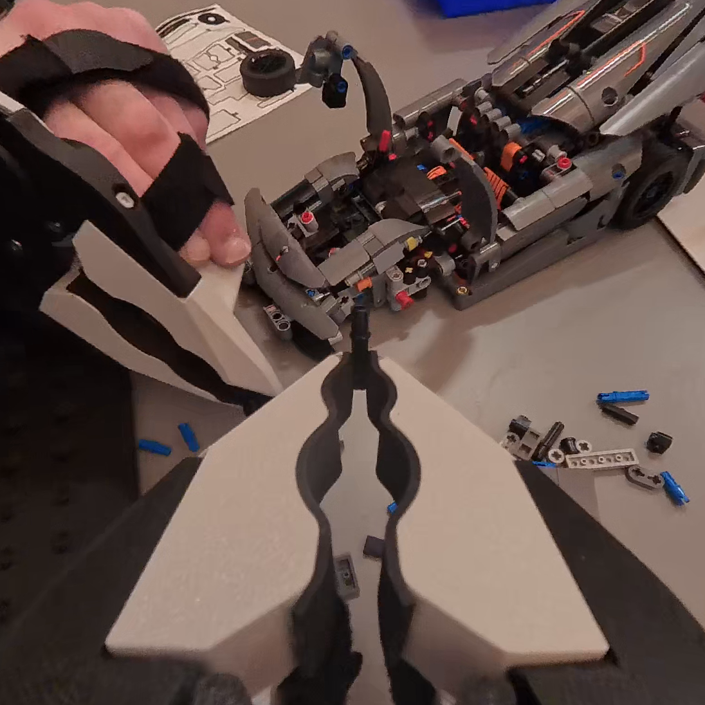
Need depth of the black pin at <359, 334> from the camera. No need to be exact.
5 in.
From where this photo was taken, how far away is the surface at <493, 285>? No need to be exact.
11 in.
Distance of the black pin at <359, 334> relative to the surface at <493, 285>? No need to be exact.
7 in.
